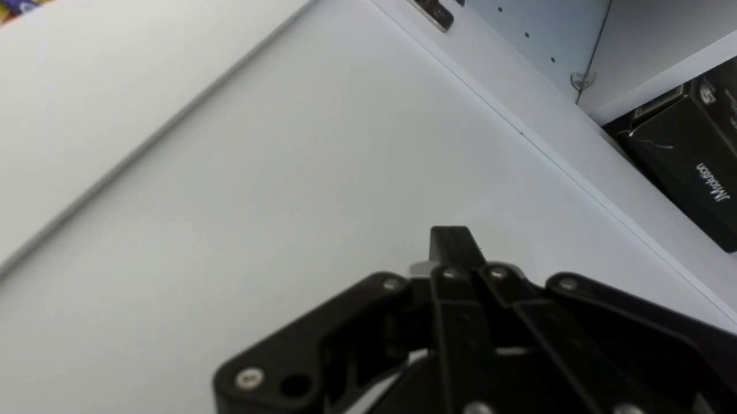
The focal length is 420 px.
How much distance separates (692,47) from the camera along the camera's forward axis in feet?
0.930

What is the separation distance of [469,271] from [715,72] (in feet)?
1.016

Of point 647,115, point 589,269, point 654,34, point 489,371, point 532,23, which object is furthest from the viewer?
point 532,23

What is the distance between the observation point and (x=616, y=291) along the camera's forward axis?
0.117 metres

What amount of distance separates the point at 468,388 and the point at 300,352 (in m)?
0.038

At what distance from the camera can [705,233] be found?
0.327 metres

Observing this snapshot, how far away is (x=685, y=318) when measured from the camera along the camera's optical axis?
0.105 m

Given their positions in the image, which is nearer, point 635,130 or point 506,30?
point 635,130

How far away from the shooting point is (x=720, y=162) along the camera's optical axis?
29.6 centimetres

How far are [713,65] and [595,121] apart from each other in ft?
0.265

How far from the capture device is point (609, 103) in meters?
0.328

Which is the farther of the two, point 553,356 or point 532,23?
point 532,23

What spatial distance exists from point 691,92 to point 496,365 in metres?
0.294

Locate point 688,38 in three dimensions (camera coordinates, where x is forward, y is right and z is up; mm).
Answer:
(296, 221, 119)

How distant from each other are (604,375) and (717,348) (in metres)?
0.038

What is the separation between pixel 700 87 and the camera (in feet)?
0.955

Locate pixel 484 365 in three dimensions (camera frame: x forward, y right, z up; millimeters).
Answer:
(81, 22, -30)

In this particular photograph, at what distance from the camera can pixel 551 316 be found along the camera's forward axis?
9.8 cm

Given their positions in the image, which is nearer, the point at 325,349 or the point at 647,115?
the point at 325,349

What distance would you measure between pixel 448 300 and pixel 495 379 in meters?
0.030

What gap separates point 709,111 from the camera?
0.940ft

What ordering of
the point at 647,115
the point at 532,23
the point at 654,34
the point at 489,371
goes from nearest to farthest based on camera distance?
1. the point at 489,371
2. the point at 647,115
3. the point at 654,34
4. the point at 532,23

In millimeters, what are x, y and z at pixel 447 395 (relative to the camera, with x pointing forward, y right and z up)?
(73, 13, -32)
